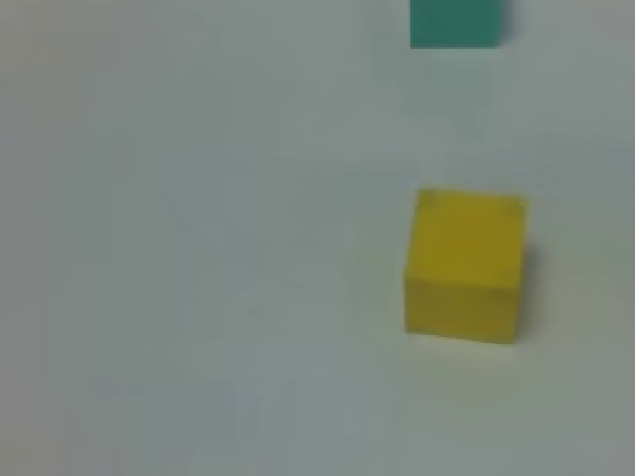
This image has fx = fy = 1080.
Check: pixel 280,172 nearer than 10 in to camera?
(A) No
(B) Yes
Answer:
(A)
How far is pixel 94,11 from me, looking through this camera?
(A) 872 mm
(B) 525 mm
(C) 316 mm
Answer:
(B)
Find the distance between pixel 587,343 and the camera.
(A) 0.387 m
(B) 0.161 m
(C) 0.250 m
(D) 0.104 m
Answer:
(A)
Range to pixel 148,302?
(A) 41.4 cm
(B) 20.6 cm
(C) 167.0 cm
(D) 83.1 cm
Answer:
(A)
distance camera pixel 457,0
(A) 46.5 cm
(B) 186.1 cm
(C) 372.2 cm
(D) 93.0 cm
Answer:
(A)
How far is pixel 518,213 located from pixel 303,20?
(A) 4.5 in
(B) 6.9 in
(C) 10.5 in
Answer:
(B)
